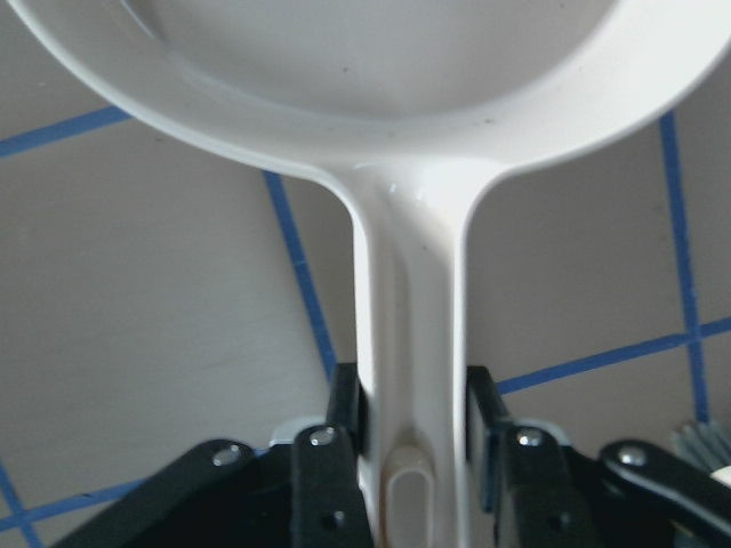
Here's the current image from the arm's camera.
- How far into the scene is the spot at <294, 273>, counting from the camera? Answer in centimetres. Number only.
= 32.2
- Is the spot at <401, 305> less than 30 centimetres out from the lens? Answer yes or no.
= yes
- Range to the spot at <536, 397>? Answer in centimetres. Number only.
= 35.2
